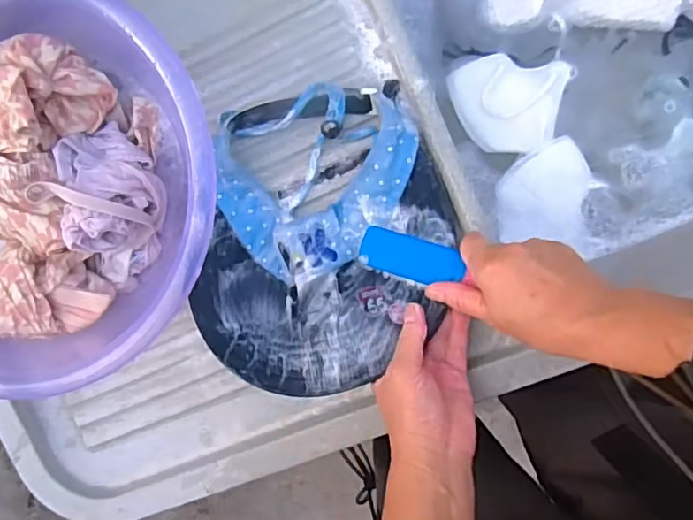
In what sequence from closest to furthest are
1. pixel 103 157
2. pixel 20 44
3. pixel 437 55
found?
pixel 20 44 < pixel 103 157 < pixel 437 55

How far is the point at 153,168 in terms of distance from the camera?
50.0cm

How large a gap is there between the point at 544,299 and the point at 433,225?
0.391 ft

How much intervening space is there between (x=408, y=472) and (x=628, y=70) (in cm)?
44.6

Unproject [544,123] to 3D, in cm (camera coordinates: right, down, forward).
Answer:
(18.7, -13.4, 61.0)

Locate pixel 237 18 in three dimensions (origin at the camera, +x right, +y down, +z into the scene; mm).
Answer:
(-99, -217, 512)

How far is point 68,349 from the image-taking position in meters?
0.48

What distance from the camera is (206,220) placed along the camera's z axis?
41.9 cm

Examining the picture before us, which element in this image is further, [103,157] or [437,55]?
[437,55]

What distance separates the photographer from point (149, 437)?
0.54m

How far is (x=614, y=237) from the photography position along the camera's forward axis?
0.63 meters

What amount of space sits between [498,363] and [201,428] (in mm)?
274

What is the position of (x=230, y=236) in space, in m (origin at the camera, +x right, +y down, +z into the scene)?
(-0.103, -0.021, 0.500)

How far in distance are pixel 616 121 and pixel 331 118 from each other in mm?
296

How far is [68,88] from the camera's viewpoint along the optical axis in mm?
429

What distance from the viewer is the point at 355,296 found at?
487 mm

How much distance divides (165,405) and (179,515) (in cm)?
100.4

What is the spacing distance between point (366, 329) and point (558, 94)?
313 mm

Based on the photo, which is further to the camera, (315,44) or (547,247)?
(315,44)

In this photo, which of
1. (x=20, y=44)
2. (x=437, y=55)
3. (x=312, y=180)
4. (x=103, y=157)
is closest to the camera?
(x=20, y=44)

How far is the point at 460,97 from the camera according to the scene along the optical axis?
1.967ft

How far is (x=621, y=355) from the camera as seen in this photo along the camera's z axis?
38.8 centimetres

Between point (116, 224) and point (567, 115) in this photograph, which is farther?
point (567, 115)
